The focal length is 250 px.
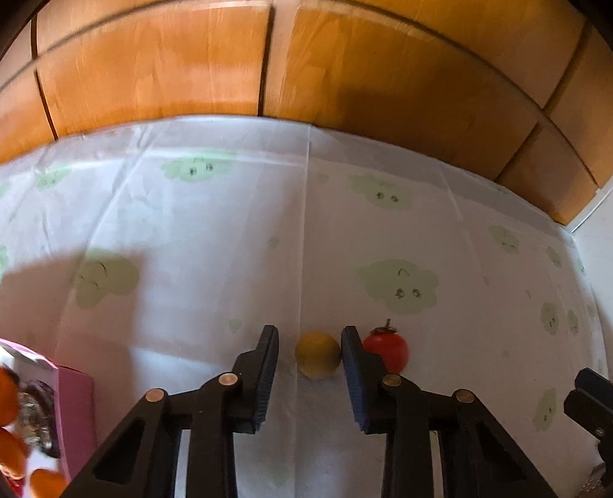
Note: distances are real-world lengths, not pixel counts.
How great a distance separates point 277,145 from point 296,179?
5.3 cm

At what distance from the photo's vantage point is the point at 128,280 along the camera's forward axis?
0.124 m

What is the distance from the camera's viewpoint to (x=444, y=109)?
0.239 metres

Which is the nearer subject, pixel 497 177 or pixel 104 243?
pixel 104 243

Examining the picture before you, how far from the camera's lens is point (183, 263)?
0.456ft

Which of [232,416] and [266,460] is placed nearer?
[232,416]

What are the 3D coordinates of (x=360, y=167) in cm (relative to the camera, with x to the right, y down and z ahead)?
(5.2, -8.1, 23.0)

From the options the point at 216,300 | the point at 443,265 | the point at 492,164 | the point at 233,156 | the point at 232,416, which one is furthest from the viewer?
the point at 492,164

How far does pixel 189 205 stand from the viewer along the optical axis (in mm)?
165

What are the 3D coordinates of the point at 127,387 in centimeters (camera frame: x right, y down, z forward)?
(-9.7, 7.1, 9.0)

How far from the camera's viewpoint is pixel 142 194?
0.164 m

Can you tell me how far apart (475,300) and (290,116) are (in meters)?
0.278

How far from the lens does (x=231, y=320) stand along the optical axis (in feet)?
0.415

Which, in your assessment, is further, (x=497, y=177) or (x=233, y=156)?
(x=497, y=177)

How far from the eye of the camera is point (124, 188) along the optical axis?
0.164m

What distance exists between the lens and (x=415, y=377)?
12.7cm

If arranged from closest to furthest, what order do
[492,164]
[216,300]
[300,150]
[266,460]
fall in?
[266,460], [216,300], [300,150], [492,164]

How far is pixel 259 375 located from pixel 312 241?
4.14 inches

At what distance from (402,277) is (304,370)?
98mm

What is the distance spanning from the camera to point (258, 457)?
3.43 inches

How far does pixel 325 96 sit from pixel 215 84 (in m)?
0.129

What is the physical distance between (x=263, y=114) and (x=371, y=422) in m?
0.310

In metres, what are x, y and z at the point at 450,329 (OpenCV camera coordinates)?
(0.105, 0.057, 0.150)
